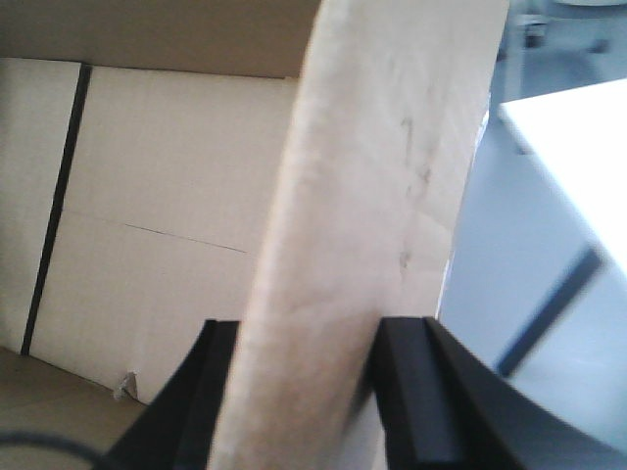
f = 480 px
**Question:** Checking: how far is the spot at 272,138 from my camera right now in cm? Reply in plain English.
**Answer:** It's 34.6 centimeters away.

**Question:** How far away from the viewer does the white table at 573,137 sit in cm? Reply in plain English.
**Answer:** Looks like 75.3 centimeters.

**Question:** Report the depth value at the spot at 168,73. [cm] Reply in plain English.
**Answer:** Close to 38.3 centimeters.

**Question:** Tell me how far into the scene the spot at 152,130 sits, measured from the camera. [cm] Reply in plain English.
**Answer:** Depth: 38.6 centimeters.

